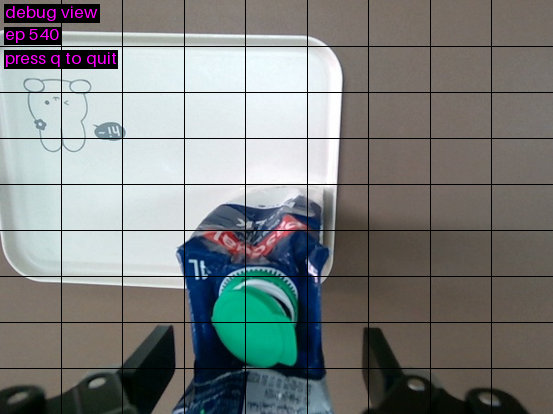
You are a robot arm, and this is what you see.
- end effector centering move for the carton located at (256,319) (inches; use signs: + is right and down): (-0.1, -1.0)
